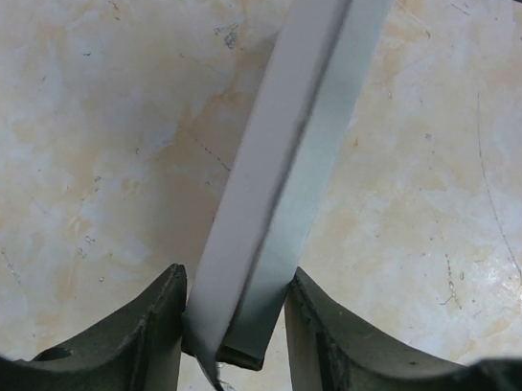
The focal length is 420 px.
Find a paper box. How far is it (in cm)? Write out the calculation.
Position in the image: (283, 166)
Endpoints: (233, 163), (322, 195)
Size in pixels = √((322 − 233)² + (195 − 163)²) = 95 px
Actual size ≈ 2.9 cm
Distance = focal length × actual size ÷ size in pixels = 420 × 2.9 ÷ 95 = 12.8 cm
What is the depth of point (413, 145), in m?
0.21
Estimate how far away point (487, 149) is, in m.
0.22
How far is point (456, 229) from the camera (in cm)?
21.9
